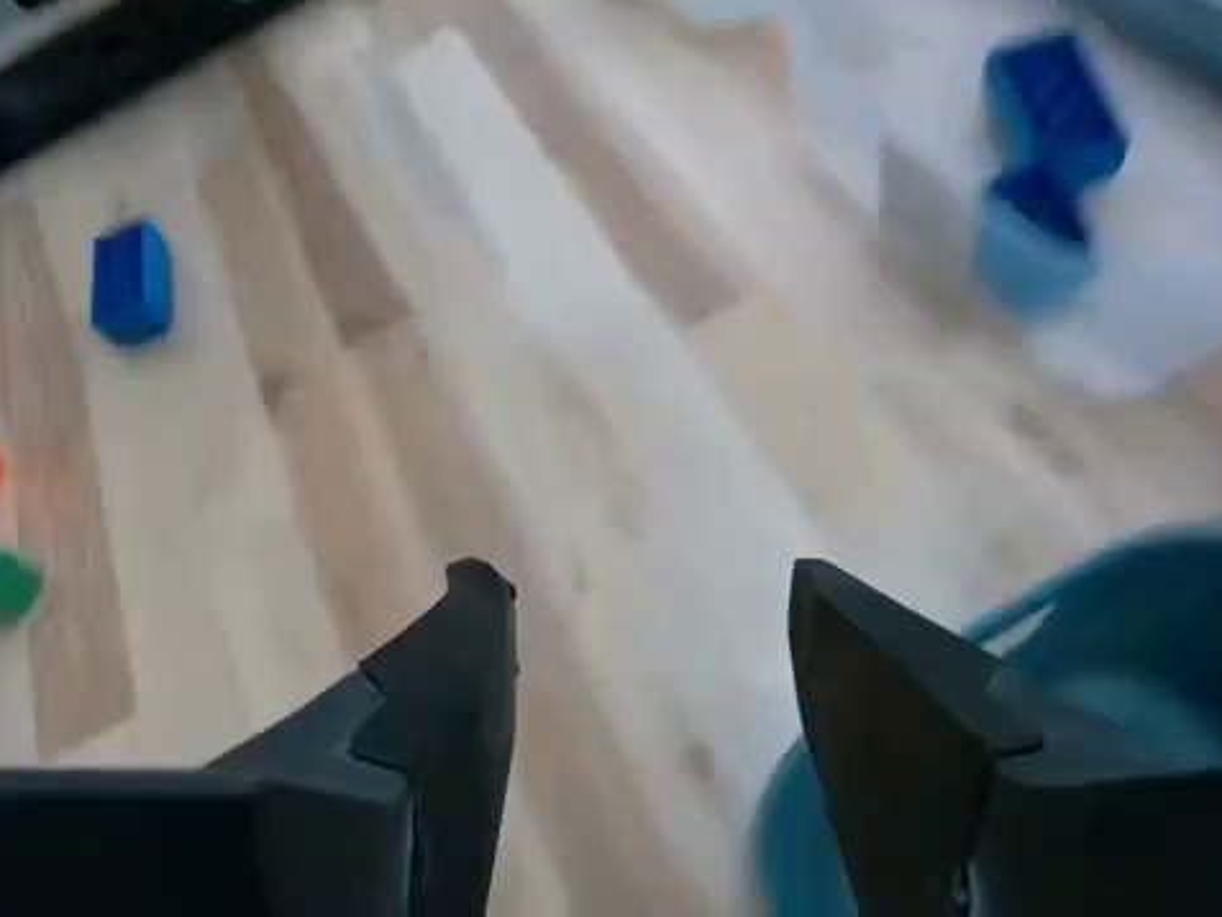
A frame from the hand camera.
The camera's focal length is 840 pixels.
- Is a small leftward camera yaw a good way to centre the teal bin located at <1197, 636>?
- No
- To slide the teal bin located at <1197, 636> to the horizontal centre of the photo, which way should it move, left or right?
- Left
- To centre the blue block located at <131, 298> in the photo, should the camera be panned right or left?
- Left
